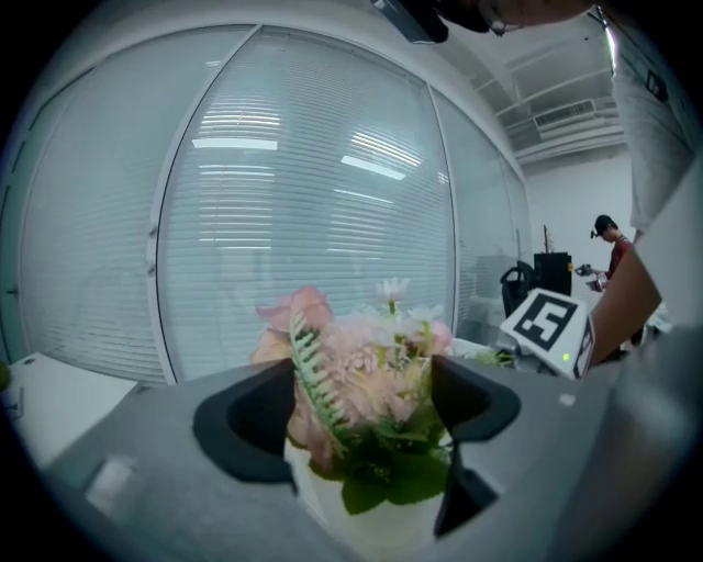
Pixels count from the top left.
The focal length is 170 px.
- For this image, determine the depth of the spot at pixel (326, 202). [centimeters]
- The spot at pixel (326, 202) sits about 53.5 centimeters away.
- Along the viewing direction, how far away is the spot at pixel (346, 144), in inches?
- The spot at pixel (346, 144) sits about 21.6 inches away.
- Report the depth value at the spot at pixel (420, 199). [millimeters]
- Estimated at 701 millimeters.
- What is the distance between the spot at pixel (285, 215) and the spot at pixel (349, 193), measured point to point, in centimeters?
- Looks like 24.9 centimeters.
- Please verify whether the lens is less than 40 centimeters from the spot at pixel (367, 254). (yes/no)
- No.
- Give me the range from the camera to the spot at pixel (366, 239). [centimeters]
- Approximately 60.4 centimeters.
